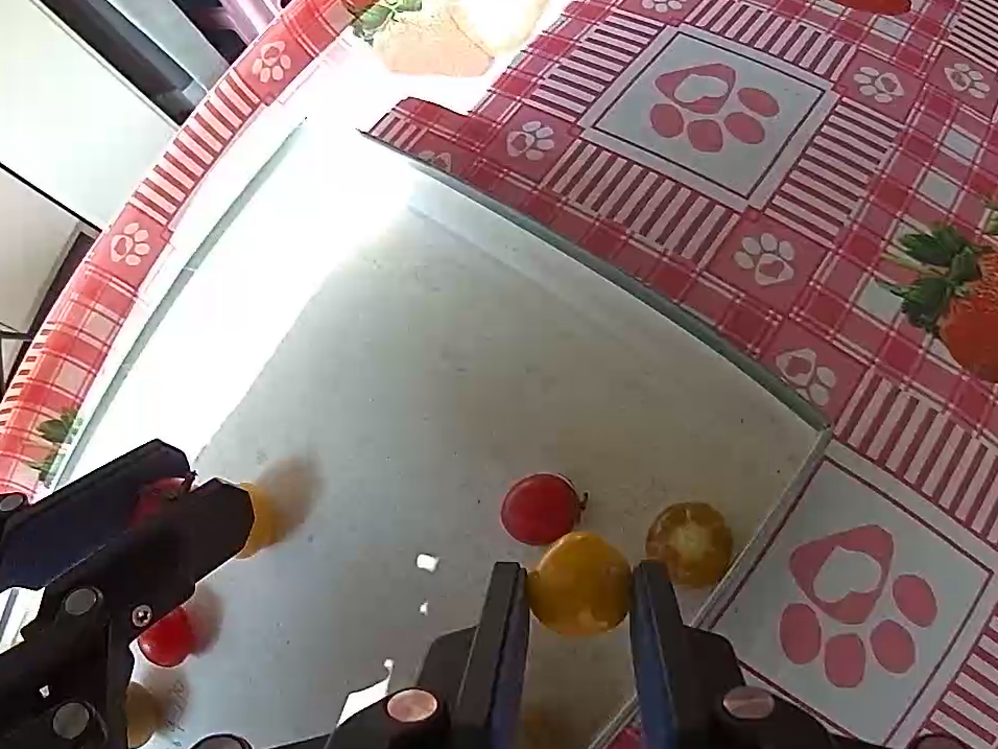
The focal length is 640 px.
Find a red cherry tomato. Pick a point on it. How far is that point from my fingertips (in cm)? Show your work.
Where the fingertips would meet: at (580, 599), depth ~ 12.9 cm
Red cherry tomato: at (541, 508), depth ~ 16.7 cm
Forward = object depth - fingertip depth = 16.7 - 12.9 = 3.8 cm
Right of the fingertips ~ -1.0 cm
Down from the fingertips ~ -1.4 cm
Straight-line distance = sqrt(forward**2 + right**2 + down**2) = sqrt(3.8**2 + (-1.0)**2 + (-1.4)**2) = 4.2 cm
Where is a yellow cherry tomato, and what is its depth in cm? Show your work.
Location: (581, 578)
Edges: (578, 531), (578, 635)
Size in the image = 635 - 531 = 104 px
Actual size ~ 2.0 cm
Distance from the camera = focal length * actual size / size in the image = 640 * 2.0 / 104 = 12.3 cm
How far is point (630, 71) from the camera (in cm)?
22.0
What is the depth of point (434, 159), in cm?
22.8
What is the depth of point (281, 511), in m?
0.198
